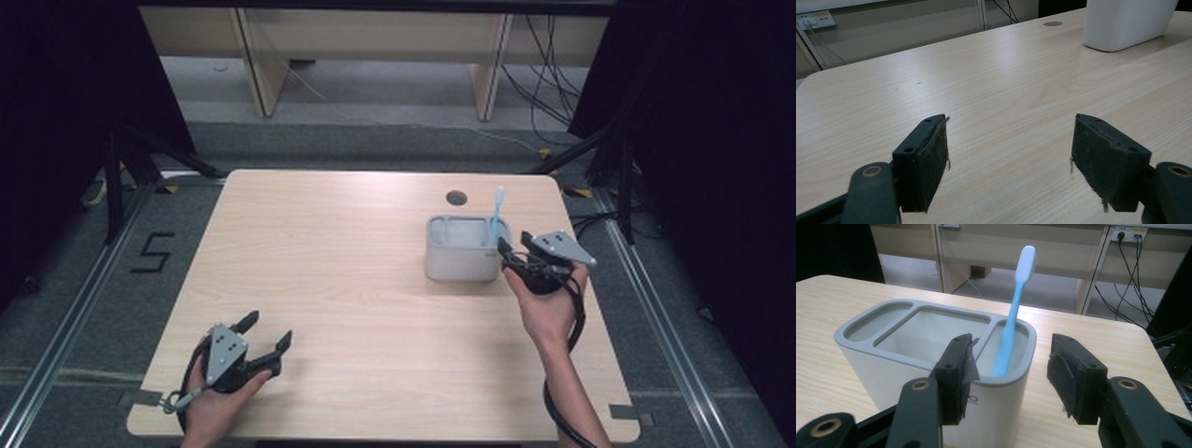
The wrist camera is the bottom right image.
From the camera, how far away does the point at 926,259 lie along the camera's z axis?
1.66m

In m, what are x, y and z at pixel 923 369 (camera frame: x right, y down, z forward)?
(-0.044, 0.021, 0.126)

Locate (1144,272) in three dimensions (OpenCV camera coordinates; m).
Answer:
(0.932, -0.393, 1.241)

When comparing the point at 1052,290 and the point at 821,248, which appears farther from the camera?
the point at 1052,290

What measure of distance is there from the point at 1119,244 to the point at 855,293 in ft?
4.51

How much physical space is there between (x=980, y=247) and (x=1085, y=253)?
0.72 metres

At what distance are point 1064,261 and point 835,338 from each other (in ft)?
4.64

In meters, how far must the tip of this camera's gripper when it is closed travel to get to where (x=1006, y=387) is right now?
0.02

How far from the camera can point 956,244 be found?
1.53m

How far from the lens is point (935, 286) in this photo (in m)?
2.01

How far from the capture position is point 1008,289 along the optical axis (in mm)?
1982

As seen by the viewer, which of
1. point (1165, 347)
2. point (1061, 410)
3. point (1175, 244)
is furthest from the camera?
point (1165, 347)

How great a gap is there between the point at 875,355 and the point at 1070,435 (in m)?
0.20

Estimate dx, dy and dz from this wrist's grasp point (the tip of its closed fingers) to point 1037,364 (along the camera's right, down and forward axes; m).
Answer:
(0.054, 0.035, 0.179)

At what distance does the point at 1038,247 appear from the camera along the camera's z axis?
1.33 meters

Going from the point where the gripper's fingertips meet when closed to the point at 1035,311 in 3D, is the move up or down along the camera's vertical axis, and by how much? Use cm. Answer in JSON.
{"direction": "up", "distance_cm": 5.6}

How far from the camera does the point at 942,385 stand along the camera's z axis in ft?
0.24

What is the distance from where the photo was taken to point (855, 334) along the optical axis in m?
0.16

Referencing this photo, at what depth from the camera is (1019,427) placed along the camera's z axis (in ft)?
0.71

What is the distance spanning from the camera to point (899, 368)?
0.13m

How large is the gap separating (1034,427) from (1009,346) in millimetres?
112

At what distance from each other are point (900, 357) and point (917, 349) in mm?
84

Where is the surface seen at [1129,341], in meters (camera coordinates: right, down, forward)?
(0.230, 0.009, 0.343)

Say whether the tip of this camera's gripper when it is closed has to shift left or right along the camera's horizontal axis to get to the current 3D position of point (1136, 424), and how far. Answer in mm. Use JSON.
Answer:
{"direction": "right", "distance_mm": 27}

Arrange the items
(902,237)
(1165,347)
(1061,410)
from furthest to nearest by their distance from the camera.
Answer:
(902,237) > (1165,347) > (1061,410)

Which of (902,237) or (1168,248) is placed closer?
(1168,248)

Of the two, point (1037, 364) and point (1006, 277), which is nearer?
point (1037, 364)
